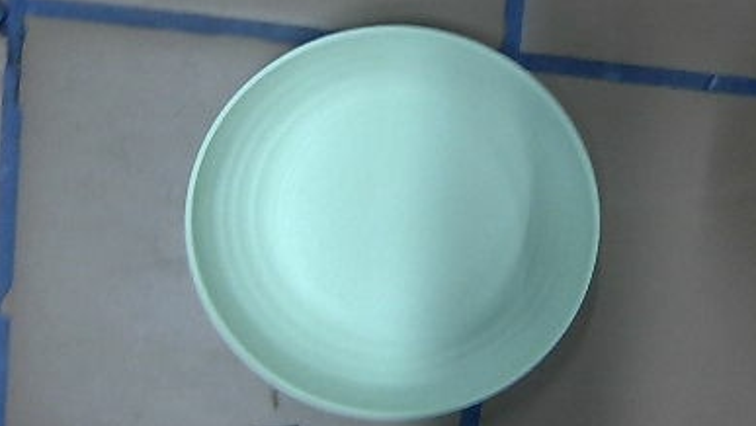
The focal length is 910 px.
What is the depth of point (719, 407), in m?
0.516
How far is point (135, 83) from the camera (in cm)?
46.1
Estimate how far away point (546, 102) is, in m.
0.473
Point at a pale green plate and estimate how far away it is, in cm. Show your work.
Pixel: (391, 204)
Opposite edges: (186, 221), (598, 221)
Size in the image = 598 - 186 = 412 px
Real size ≈ 21.0 cm
Depth = focal length · real size / size in the image = 910 · 21.0 / 412 = 46.4 cm
